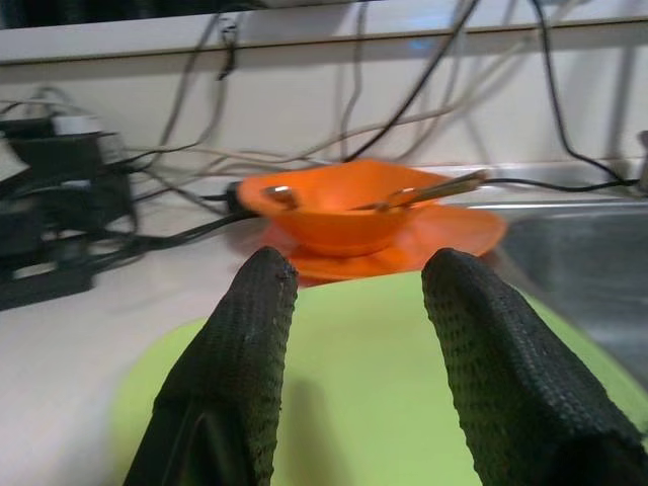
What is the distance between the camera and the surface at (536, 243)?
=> 0.455 m
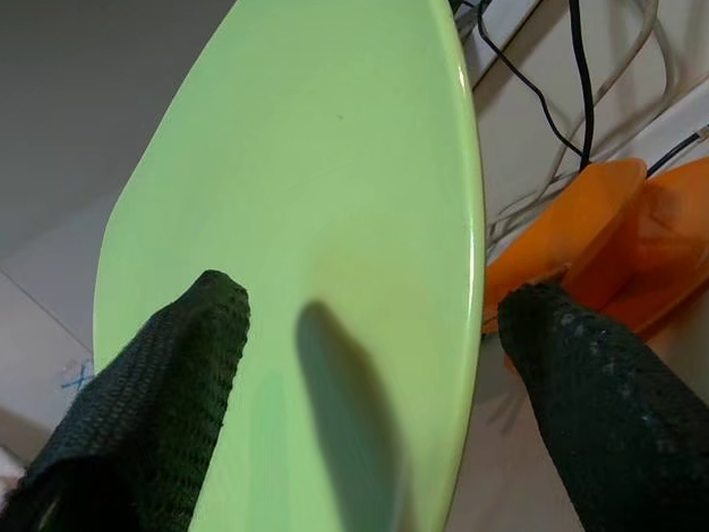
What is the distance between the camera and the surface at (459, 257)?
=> 0.081 m
